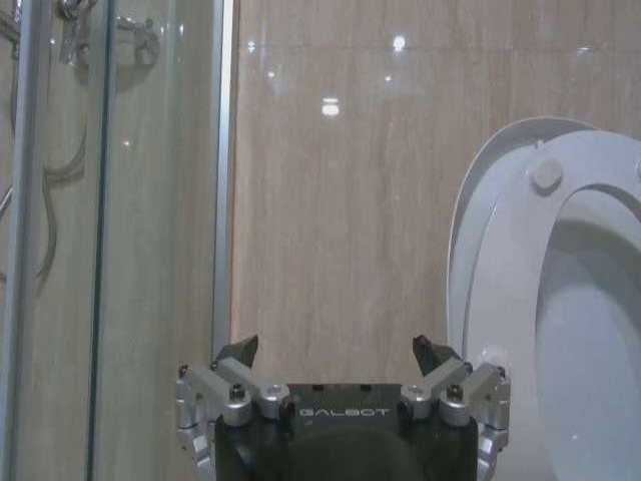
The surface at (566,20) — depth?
0.727 m.
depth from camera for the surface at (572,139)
0.413 m.
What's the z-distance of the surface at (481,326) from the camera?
0.374 m.
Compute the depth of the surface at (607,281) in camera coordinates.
0.451 m.
